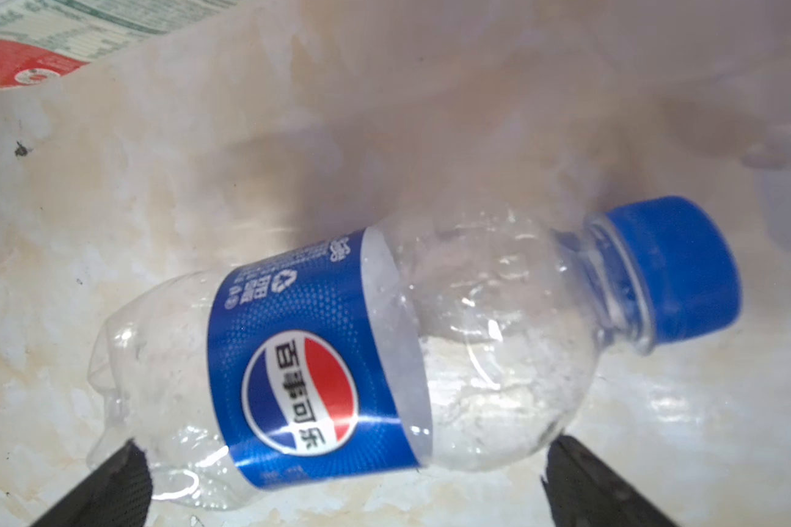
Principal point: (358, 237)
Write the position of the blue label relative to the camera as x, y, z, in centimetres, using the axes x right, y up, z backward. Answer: (-0.8, -3.8, -8.7)
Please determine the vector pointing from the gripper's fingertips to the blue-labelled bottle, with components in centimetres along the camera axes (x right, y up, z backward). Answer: (0.6, 3.1, 0.8)
